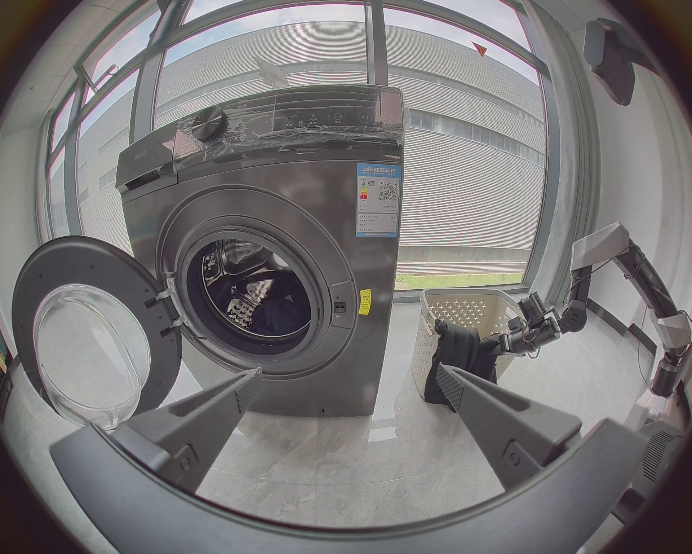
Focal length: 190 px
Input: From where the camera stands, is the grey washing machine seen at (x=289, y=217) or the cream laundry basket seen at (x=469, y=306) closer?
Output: grey washing machine
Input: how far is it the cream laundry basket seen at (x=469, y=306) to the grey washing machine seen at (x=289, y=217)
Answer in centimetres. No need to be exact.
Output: 73
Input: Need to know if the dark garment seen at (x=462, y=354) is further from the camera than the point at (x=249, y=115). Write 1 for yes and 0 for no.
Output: 1
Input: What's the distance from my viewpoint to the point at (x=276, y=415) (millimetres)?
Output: 534
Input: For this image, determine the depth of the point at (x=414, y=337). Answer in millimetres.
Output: 899
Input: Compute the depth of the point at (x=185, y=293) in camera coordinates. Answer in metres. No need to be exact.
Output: 0.33
